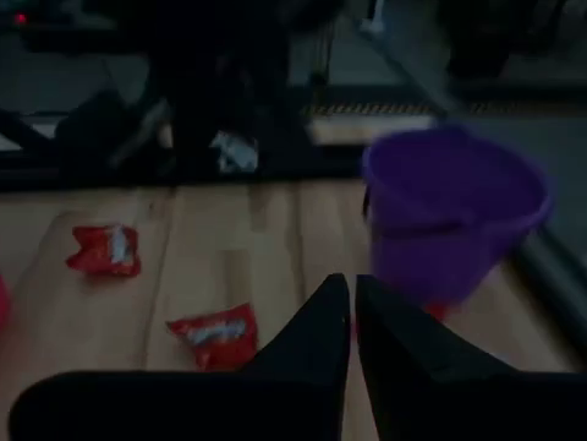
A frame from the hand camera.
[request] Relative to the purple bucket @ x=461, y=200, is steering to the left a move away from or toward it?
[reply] away from
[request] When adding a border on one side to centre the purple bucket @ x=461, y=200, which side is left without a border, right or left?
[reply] left
